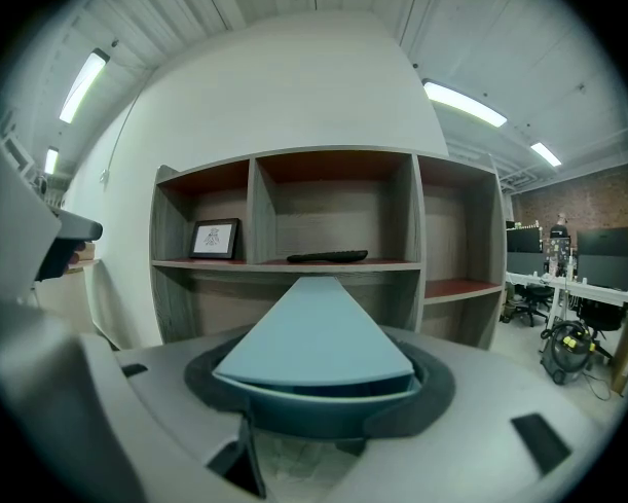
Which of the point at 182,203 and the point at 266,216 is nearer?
the point at 266,216

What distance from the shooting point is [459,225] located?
34.1 centimetres

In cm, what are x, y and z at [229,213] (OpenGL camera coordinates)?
(-23.9, 10.7, -40.3)

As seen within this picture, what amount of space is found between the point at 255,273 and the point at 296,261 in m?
0.161

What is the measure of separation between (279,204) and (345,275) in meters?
0.246

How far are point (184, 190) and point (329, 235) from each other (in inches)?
17.23

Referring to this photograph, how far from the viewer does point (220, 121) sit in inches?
16.14

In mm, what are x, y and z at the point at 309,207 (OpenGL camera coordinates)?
(-10, 111, -379)

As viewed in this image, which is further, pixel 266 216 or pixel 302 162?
pixel 266 216

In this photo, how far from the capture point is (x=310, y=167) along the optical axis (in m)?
0.305

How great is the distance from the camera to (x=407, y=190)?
0.265m

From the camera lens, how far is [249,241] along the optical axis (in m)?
0.264

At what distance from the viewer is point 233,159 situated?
10.29 inches

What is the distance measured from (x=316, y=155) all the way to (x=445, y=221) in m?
0.379

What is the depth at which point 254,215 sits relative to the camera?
27.1 centimetres

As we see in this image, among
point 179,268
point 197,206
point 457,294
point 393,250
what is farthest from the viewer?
point 197,206

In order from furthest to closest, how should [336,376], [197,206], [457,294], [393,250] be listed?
1. [197,206]
2. [393,250]
3. [457,294]
4. [336,376]

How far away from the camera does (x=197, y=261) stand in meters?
0.308

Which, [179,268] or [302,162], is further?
[179,268]

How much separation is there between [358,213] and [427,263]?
227 mm

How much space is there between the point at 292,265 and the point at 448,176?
0.419 metres

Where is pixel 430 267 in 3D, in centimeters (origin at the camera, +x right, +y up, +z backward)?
(30.7, -4.4, -35.2)

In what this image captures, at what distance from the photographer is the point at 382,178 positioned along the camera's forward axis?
34.6 centimetres
